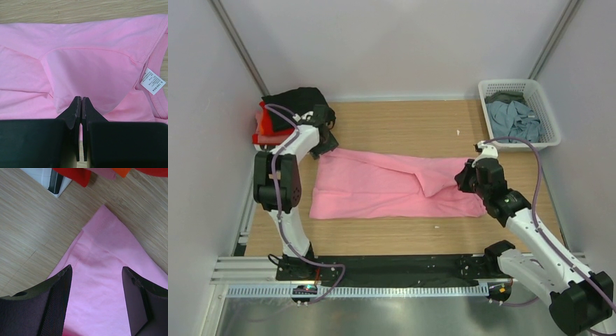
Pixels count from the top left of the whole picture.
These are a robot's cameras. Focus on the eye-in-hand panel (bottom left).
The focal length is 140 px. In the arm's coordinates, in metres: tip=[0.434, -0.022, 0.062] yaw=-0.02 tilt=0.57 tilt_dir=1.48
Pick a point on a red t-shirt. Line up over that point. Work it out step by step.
Red t-shirt: pixel (73, 173)
Going straight down, the gripper lands at: (96, 255)
Gap right in the image: about -0.024 m
Gap up in the image: about 0.098 m
Image right, in the arm's axes = (cos(yaw), sin(yaw)) = (cos(-0.02), sin(-0.02)) = (1.000, -0.020)
Image up, in the arm's axes = (-sin(yaw), cos(yaw)) = (0.020, 1.000)
Move = gap right * image right + gap up * image up = -0.024 * (1.000, -0.020) + 0.098 * (0.020, 1.000) = (-0.022, 0.098) m
New position = tip + move = (0.434, -0.022) + (-0.022, 0.098) = (0.412, 0.076) m
Length of the move = sqrt((-0.022)^2 + 0.098^2) = 0.100 m
Lined up before the move (within 0.02 m)? 0.100 >= 0.02, so no
